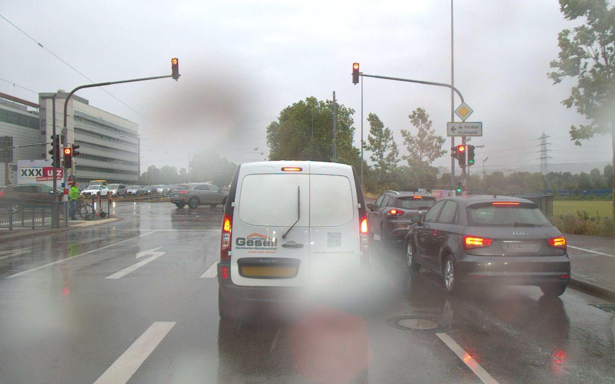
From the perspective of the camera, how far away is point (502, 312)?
721 centimetres

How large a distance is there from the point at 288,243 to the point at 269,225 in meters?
0.27

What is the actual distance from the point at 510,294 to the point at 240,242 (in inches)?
152

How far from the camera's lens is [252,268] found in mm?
5769

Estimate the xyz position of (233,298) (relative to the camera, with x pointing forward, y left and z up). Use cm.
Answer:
(565, 78, -107)

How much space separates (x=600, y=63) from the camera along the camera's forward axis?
17.1 metres

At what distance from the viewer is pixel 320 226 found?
18.9ft

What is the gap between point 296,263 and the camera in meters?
5.76

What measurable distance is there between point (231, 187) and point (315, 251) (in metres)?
1.13

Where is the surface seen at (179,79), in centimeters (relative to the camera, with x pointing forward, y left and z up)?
(2269, 543, 455)

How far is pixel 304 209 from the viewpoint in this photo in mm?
5754

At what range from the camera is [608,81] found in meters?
17.2

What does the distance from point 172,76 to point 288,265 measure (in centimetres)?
1870

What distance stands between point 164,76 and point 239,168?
18.4 meters

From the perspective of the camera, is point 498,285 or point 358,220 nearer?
point 358,220

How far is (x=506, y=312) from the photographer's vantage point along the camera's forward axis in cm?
722

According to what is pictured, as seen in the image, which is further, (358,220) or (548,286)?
(548,286)

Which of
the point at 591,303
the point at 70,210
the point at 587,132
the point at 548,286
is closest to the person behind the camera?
the point at 591,303

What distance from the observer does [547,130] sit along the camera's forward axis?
22.2 m

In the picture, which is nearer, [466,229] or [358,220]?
[358,220]

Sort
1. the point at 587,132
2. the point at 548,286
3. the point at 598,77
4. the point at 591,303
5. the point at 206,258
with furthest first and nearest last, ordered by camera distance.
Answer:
the point at 587,132 > the point at 598,77 > the point at 548,286 > the point at 591,303 > the point at 206,258

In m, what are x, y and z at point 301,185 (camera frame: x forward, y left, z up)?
(5.78, 0.07, 0.07)

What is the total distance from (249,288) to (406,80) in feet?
62.3
